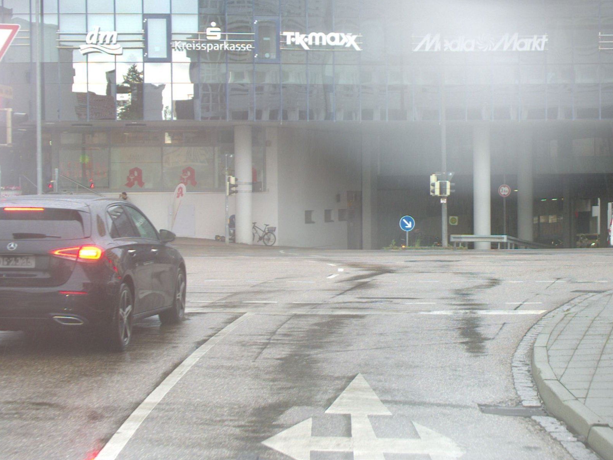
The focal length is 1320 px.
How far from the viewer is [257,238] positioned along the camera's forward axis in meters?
61.0

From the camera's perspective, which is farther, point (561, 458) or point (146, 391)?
point (146, 391)

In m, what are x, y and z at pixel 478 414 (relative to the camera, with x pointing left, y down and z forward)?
(-1.24, 1.33, 9.56)

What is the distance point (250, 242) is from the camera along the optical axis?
58.9 metres

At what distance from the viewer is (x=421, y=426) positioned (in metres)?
8.77

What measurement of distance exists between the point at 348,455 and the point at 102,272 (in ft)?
15.3

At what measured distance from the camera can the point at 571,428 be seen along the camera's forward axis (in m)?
9.01

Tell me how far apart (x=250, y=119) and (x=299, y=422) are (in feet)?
162

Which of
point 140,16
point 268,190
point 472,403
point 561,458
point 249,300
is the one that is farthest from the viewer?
point 268,190

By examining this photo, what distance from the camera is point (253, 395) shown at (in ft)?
32.7

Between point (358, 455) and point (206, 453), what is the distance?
0.90 meters

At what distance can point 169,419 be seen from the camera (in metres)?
8.78

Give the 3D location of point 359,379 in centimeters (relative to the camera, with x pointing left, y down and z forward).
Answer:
(-42, 119, 1054)

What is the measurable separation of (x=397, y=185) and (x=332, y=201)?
33.5 feet

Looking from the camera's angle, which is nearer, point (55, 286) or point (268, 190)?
point (55, 286)

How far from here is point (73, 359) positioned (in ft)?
38.7

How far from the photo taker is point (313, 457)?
304 inches

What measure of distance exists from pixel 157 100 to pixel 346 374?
46946 millimetres

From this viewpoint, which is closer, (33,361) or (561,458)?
(561,458)

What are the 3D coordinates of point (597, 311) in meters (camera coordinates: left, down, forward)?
(-3.62, 1.01, 16.41)

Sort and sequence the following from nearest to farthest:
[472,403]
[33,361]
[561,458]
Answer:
[561,458], [472,403], [33,361]

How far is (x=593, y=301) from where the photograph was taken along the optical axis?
17.7 metres

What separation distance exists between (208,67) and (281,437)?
164 feet
